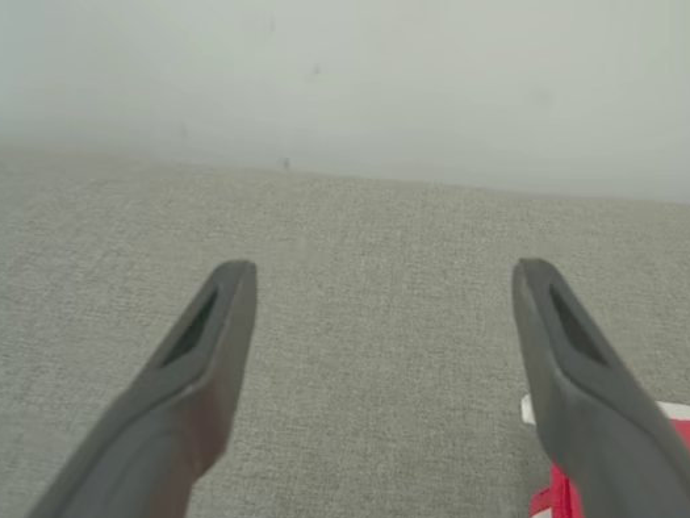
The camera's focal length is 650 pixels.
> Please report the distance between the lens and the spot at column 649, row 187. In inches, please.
20.7 in
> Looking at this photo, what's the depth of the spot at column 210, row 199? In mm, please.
370 mm
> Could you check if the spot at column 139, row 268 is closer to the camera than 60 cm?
yes
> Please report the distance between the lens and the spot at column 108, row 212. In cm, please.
35.9 cm
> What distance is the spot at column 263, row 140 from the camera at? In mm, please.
556 mm
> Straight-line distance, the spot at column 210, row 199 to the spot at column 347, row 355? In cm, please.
13.9 cm
